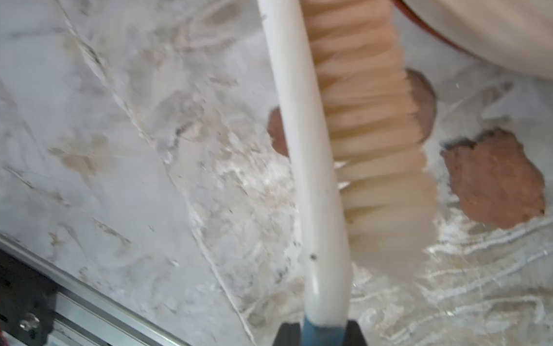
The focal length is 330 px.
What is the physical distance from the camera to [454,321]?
19.7 centimetres

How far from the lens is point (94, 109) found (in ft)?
0.826

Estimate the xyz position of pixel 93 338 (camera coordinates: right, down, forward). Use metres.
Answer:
(-0.159, 0.136, 0.327)

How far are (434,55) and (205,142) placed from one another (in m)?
0.151

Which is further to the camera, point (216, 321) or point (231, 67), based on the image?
point (216, 321)

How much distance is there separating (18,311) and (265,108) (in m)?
0.292

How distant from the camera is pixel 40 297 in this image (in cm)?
31.7

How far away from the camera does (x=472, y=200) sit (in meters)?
0.172

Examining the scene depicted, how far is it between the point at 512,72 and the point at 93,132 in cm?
27.5

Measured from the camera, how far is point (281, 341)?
0.087 meters

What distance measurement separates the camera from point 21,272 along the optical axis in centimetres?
32.0

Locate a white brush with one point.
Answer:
(305, 116)

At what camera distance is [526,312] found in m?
0.179

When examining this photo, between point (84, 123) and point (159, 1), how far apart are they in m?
0.105

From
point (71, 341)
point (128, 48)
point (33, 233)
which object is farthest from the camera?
point (71, 341)

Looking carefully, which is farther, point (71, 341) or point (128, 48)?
point (71, 341)

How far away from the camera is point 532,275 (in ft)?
0.565

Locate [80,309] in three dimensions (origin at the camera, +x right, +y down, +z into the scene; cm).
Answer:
(-16.7, 10.9, 31.9)
